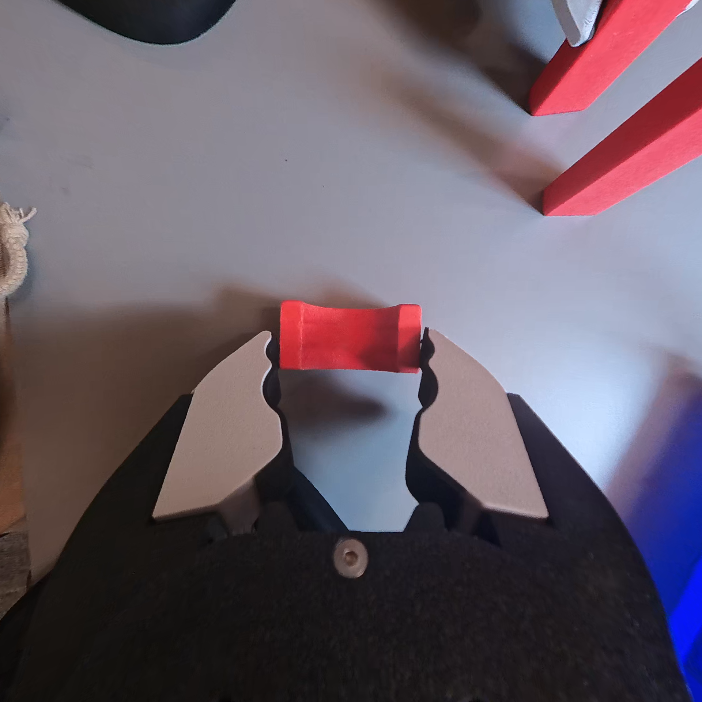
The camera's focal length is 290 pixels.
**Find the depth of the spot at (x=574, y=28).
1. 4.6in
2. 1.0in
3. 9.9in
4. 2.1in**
1

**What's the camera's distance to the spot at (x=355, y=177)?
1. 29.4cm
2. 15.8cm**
2

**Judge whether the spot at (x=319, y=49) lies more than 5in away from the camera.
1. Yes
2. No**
1

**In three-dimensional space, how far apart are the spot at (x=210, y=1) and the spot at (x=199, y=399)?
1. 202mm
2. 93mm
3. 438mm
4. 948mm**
1

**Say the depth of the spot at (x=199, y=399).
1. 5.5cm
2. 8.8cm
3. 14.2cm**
2

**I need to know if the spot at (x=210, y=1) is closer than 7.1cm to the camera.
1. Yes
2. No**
2

